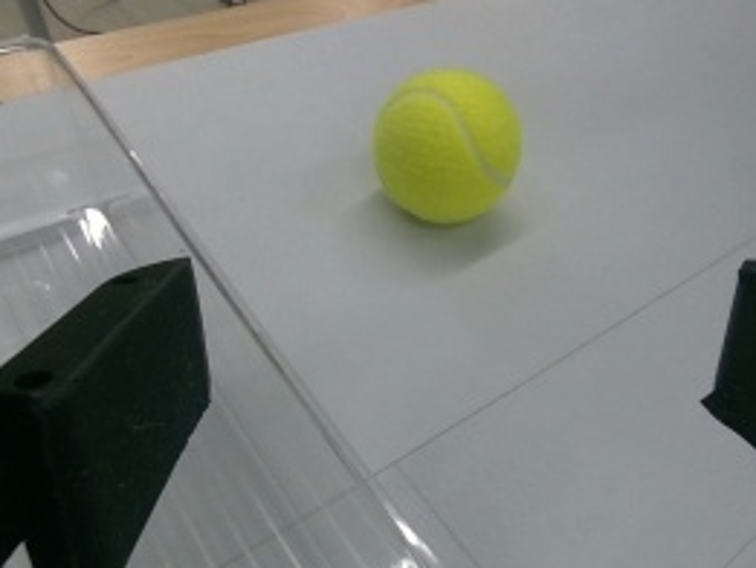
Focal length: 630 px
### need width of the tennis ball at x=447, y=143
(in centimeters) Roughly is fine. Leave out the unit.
6

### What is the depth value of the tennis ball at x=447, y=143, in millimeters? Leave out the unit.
255

